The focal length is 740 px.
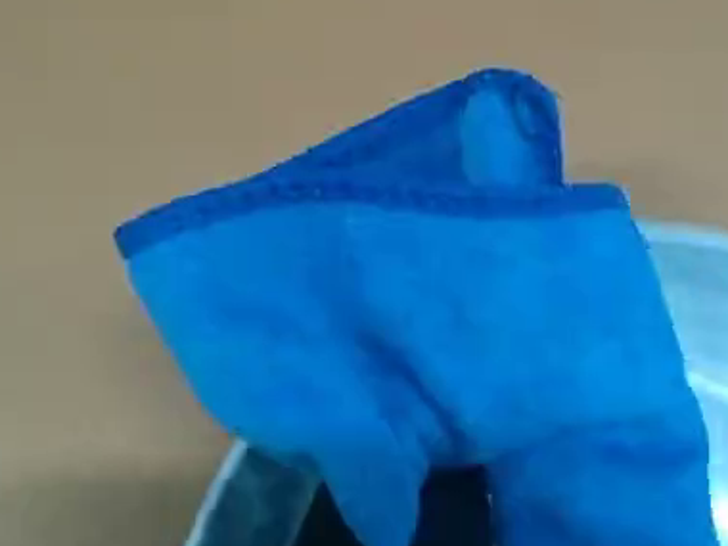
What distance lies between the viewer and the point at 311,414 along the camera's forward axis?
126 millimetres

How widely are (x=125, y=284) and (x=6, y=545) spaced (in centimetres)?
6.7

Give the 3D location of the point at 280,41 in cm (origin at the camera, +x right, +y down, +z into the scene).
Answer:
(-2.4, -6.7, 21.8)

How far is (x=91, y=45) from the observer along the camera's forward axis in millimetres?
222

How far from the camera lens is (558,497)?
127mm

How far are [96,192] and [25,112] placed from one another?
1.31 inches

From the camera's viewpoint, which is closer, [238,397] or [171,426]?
[238,397]

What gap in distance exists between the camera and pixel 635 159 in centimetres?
19.8

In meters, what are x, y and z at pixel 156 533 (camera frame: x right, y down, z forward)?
(-0.049, 0.062, 0.182)

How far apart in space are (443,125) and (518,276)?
0.037 meters

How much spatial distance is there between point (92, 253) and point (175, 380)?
0.042 metres

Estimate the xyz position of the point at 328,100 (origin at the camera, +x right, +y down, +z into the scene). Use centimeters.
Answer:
(-1.0, -4.9, 21.1)

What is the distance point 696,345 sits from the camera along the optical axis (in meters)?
0.174

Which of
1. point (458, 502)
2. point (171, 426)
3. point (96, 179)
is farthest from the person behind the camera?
point (96, 179)

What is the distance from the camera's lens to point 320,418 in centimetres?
12.5

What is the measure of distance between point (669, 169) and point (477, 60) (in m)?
0.063

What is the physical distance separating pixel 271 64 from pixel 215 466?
0.366ft

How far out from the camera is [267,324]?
0.418ft

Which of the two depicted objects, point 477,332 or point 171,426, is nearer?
point 477,332

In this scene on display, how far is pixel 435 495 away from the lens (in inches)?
4.77

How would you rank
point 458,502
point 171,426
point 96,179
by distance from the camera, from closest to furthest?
point 458,502, point 171,426, point 96,179

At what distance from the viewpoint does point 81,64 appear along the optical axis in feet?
0.725

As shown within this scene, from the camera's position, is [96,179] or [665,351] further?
[96,179]
